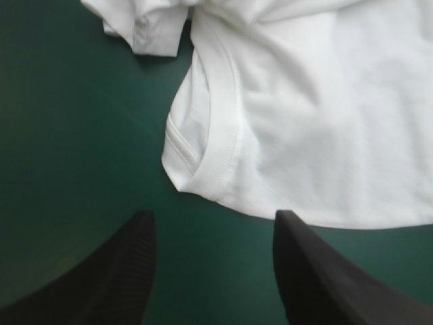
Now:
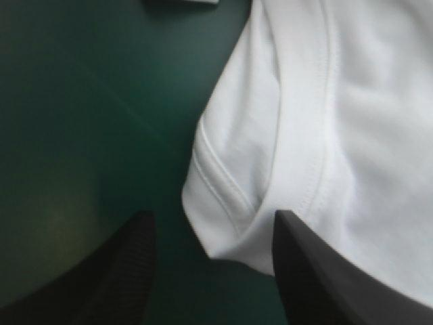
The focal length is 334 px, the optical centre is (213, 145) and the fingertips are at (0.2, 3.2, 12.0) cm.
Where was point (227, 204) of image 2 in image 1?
[185, 157]
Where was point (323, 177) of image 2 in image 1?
[237, 139]
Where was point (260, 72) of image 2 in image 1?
[197, 87]
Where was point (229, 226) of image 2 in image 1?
[187, 170]
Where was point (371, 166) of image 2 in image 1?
[264, 132]
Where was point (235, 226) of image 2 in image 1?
[190, 170]
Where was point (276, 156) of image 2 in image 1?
[209, 129]
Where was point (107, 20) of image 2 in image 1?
[117, 68]
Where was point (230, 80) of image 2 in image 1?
[182, 92]
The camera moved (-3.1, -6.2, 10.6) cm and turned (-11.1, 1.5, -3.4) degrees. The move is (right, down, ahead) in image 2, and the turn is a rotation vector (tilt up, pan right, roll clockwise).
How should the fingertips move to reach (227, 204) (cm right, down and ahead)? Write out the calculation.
In image 1: (185, 157)
Lens distortion: small
Without the rotation = (185, 157) rotated by (11.1, -1.5, 3.4) degrees = (177, 90)
Shift in y = 90 − 204 = -114 px
Pixels from centre = 90 − 145 = -55 px
Depth = (focal length × move down − pixels from centre × move ahead) / shift = (334 × (-6.2) − (-55) × 10.6) / (-114) = (-2070.8 − (-583)) / (-114) = -1487.8 / (-114) = 13.1 cm
Right of the camera = (x − centre x) × depth / focal length = (227 − 213) × 13.1 / 334 = 0.5 cm
Down from the camera = (y − centre y) × depth / focal length = (204 − 145) × 13.1 / 334 = 2.3 cm
Offset = (right, down, depth) − fingertips = (0.5, 2.3, 13.1) − (0.2, 3.2, 12.0) = (0.3, -0.9, 1.1) cm
Is that point where the fingertips would close? maybe
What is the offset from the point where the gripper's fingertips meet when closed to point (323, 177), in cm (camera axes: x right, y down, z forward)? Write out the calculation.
In image 1: (237, 139)
Lens distortion: small
Without the rotation = (237, 139) rotated by (11.1, -1.5, 3.4) degrees = (231, 75)
Shift in y = 75 − 177 = -102 px
Pixels from centre = 75 − 145 = -70 px
Depth = (focal length × move down − pixels from centre × move ahead) / shift = (334 × (-6.2) − (-70) × 10.6) / (-102) = (-2070.8 − (-742)) / (-102) = -1328.8 / (-102) = 13.0 cm
Right of the camera = (x − centre x) × depth / focal length = (323 − 213) × 13.0 / 334 = 4.3 cm
Down from the camera = (y − centre y) × depth / focal length = (177 − 145) × 13.0 / 334 = 1.2 cm
Offset = (right, down, depth) − fingertips = (4.3, 1.2, 13.0) − (0.2, 3.2, 12.0) = (4.1, -2.0, 1.0) cm
Is that point where the fingertips would close? no
